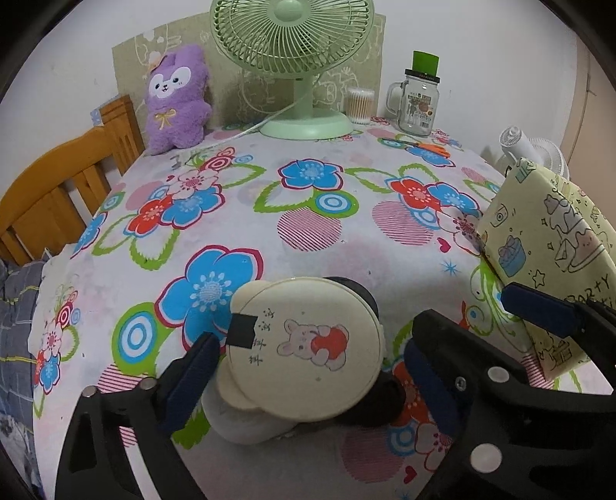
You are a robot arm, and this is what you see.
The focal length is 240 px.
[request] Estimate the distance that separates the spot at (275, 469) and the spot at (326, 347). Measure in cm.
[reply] 7.2
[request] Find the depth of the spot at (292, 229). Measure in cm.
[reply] 19.6
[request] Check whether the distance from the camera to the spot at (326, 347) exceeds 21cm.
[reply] No
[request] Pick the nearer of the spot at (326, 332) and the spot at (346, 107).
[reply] spot at (326, 332)
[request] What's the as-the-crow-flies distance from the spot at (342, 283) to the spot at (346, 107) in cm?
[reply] 43.2
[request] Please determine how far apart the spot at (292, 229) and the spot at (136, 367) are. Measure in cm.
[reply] 16.2
